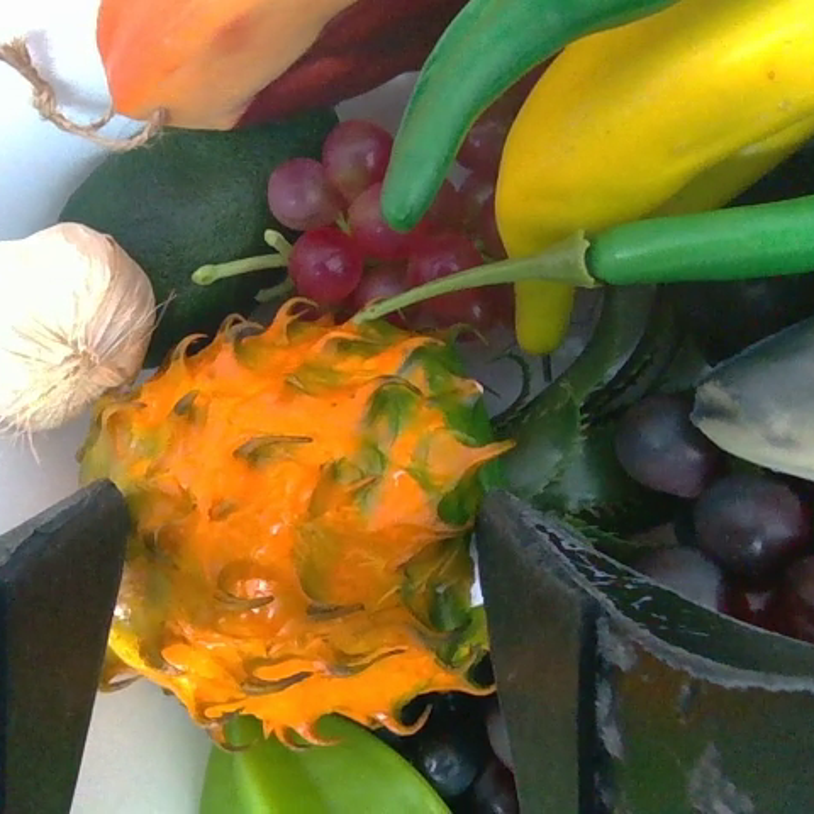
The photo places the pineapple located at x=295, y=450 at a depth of 13 cm.
